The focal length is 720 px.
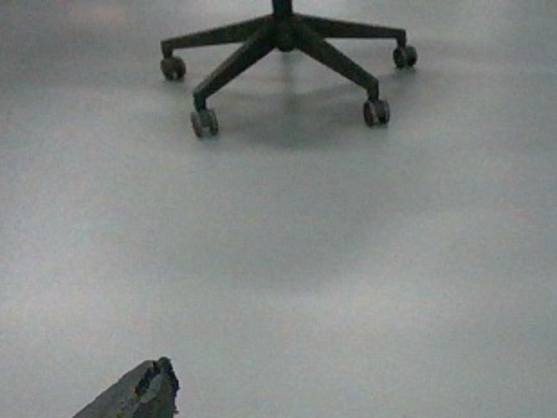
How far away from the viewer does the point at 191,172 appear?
142.8cm

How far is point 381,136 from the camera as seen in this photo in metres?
1.508

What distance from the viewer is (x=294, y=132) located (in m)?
1.554

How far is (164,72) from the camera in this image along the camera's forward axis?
6.111 ft
